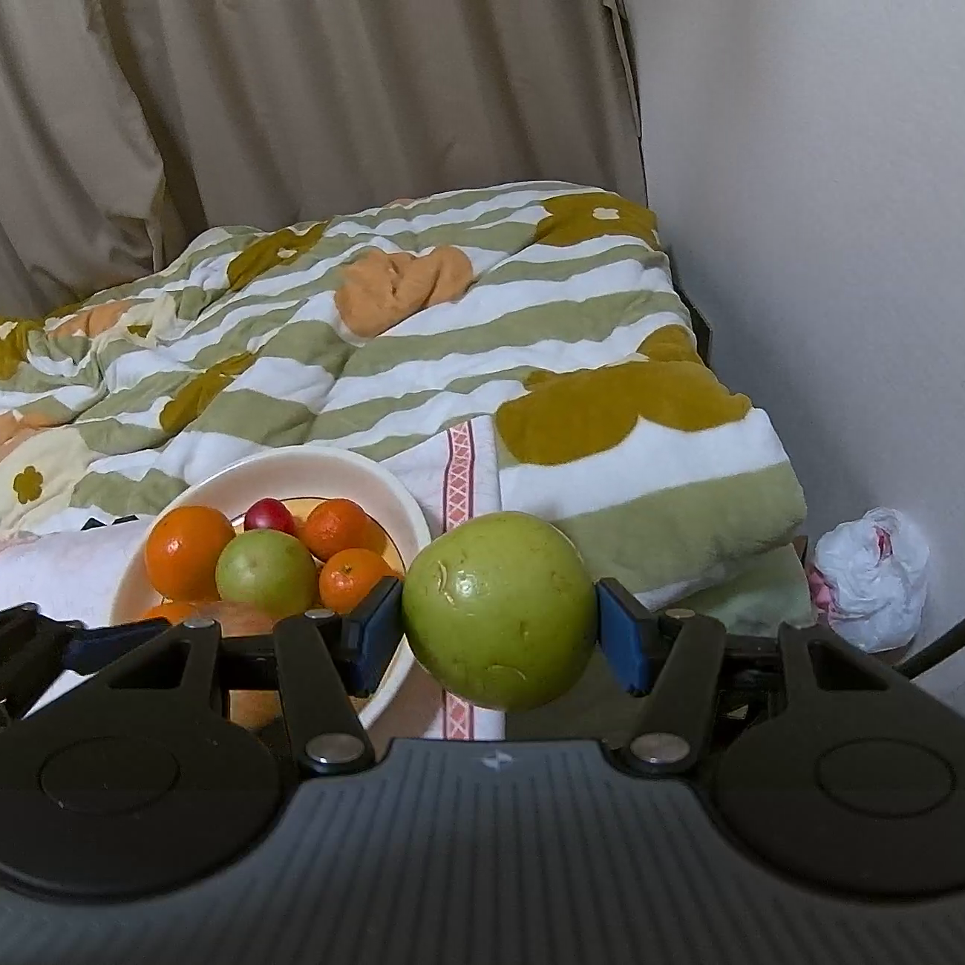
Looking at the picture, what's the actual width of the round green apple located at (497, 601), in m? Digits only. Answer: 0.045
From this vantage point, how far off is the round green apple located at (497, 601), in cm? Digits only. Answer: 11.8
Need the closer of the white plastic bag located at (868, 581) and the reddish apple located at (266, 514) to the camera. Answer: reddish apple
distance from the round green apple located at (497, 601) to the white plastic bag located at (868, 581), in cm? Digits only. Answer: 55.2
